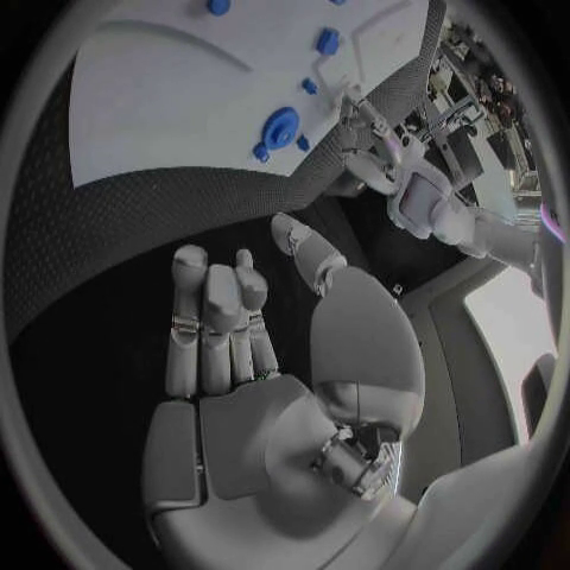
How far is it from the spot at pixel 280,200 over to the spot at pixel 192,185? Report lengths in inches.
around 12.9 inches
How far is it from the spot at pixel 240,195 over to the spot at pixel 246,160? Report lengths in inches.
around 3.4 inches
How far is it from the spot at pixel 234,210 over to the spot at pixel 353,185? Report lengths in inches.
around 59.4 inches
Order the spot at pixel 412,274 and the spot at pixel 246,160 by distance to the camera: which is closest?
the spot at pixel 246,160
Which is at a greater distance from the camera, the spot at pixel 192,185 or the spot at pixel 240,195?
the spot at pixel 240,195
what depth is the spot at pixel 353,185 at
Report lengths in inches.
around 55.4 inches
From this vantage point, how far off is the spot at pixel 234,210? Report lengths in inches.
around 13.5 inches
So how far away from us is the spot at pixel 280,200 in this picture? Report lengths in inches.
around 18.8 inches
